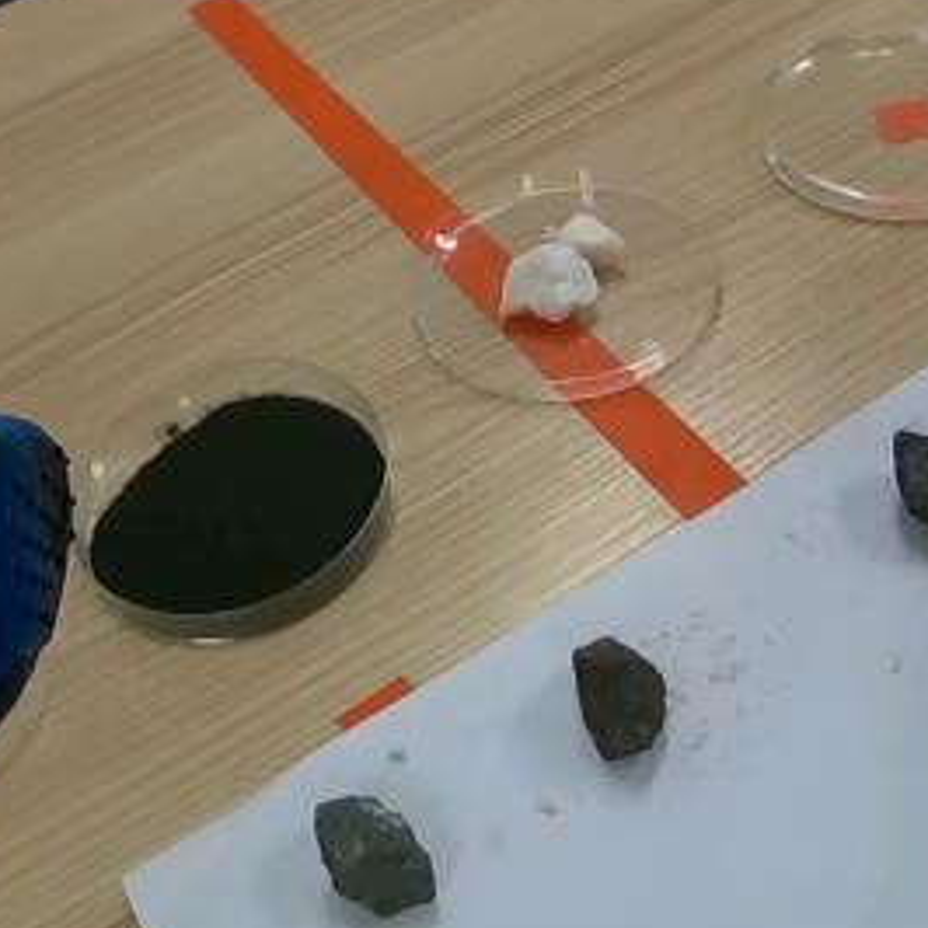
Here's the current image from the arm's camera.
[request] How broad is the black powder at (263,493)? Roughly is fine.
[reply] 3 inches
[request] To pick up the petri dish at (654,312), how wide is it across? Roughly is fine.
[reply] 4 inches
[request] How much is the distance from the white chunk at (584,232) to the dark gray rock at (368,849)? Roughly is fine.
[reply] 8 inches
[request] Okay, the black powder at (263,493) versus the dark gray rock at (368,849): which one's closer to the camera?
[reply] the dark gray rock
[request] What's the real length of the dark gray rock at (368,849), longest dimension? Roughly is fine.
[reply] 1 inch
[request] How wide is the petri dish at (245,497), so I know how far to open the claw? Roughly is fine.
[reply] 3 inches
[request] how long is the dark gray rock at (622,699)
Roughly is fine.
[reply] 1 inch
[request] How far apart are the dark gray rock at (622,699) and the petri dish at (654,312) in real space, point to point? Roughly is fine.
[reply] 5 inches
